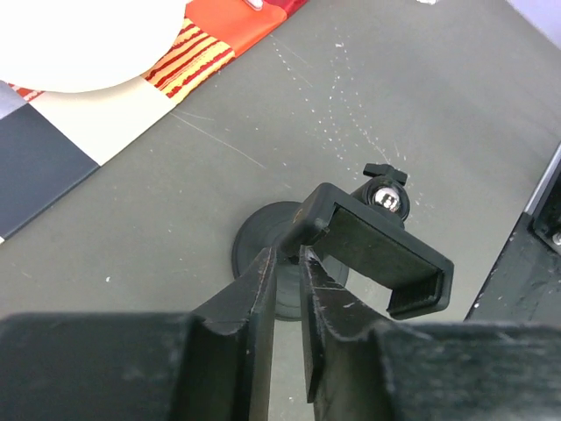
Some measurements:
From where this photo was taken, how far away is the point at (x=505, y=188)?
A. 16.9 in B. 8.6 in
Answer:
A.
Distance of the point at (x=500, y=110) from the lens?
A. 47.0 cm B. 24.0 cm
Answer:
A.
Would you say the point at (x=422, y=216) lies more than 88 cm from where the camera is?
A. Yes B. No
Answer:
B.
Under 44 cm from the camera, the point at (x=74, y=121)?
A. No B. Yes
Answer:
B.
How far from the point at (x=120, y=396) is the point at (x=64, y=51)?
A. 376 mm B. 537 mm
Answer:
A.
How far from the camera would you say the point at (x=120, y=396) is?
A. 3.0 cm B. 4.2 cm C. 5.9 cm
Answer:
A.
